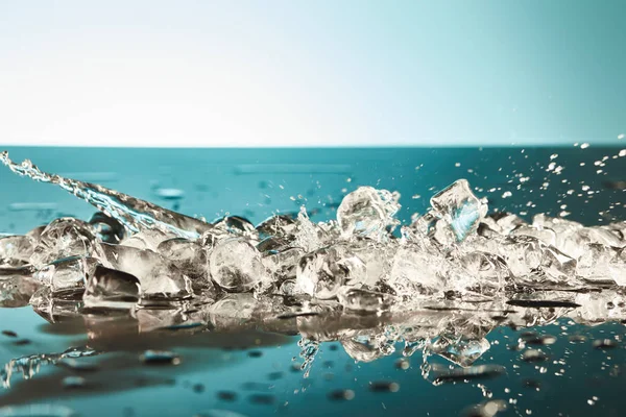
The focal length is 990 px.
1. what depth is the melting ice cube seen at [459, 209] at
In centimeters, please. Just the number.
51.3
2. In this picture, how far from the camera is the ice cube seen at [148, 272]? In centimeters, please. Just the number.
41.5
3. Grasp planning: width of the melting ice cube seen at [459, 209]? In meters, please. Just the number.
0.021
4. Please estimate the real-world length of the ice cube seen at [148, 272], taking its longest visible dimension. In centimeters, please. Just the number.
4.3
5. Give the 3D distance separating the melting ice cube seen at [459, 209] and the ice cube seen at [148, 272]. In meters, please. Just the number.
0.176
